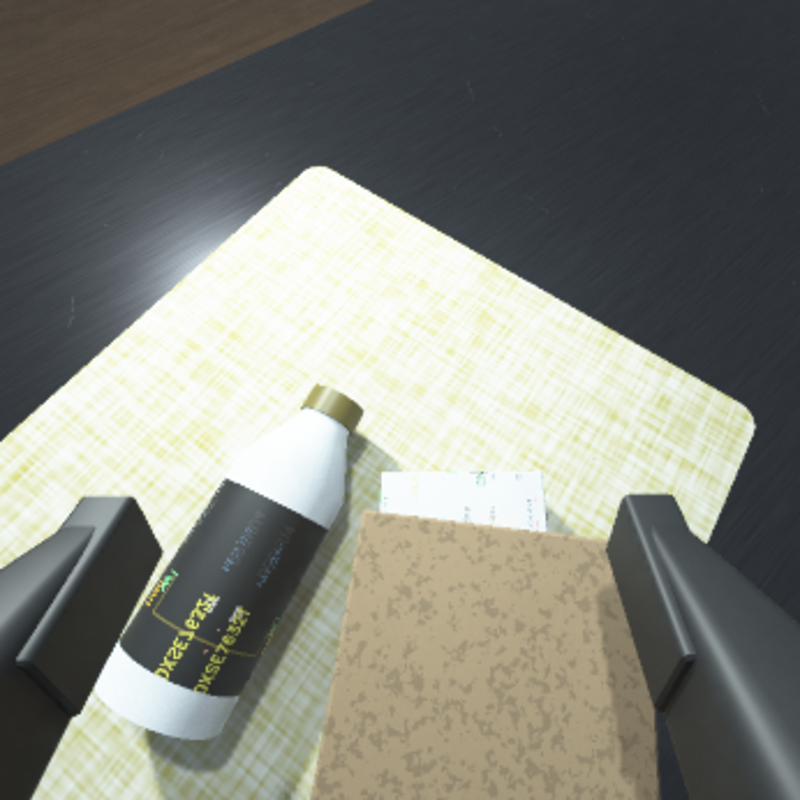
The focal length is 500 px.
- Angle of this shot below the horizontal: 69°
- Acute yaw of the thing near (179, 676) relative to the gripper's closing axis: 65°
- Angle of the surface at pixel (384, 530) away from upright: 90°
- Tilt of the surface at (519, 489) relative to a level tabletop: 0°
